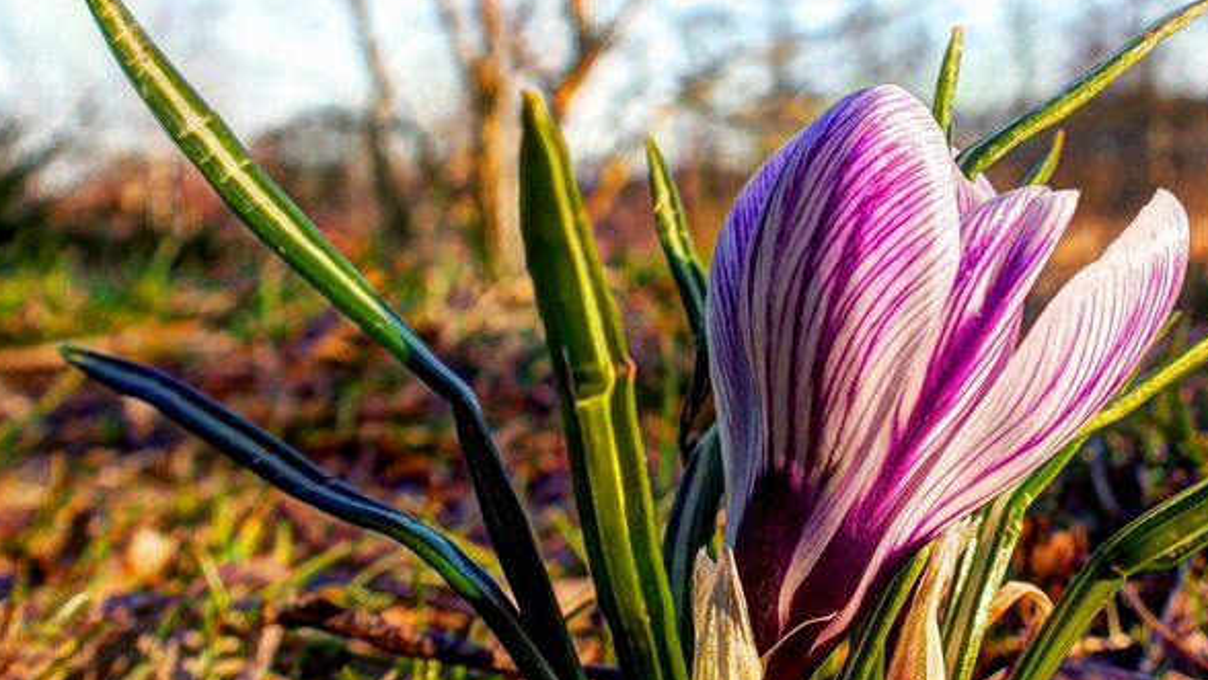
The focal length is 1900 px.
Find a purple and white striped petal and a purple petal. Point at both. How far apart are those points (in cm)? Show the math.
Purple and white striped petal: at (898, 358), depth ≈ 14.1 cm
Purple petal: at (824, 327), depth ≈ 14.2 cm
Offset across the image ≈ 0.6 cm
Depth offset = 14.2 - 14.1 = 0.1 cm
Straight-line distance = √(offset across the image² + depth offset²) = √(0.6² + 0.1²) = 0.6 cm
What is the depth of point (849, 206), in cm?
14.1
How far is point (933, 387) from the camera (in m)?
0.143
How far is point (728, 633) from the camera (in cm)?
14.4
